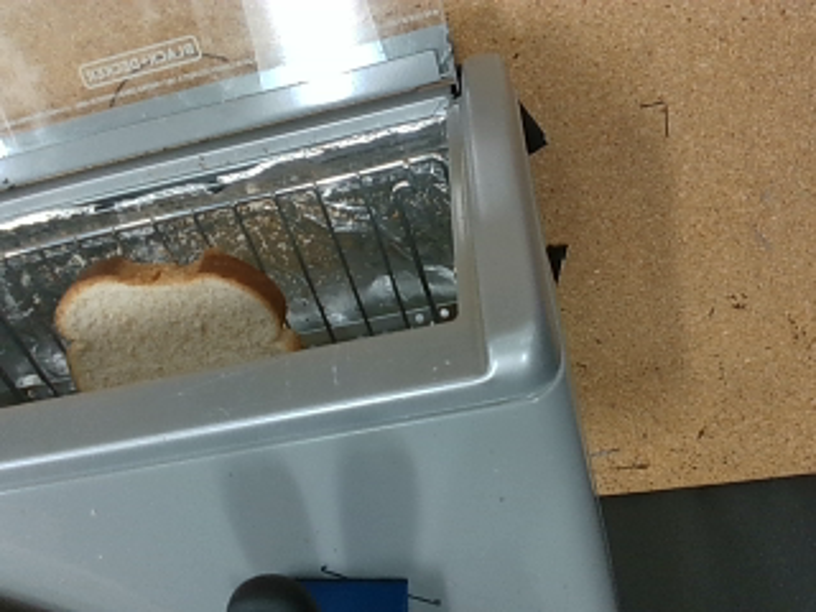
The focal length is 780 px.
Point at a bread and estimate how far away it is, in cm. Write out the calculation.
Location: (136, 322)
Opposite edges: (60, 332), (278, 291)
Span in pixels = √((278 − 60)² + (332 − 291)²) = 222 px
Actual span ≈ 9.7 cm
Depth = focal length × actual span ÷ span in pixels = 780 × 9.7 ÷ 222 = 34.1 cm
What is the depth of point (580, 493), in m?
0.253
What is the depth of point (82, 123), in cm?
37.8
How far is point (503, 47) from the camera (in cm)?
41.1
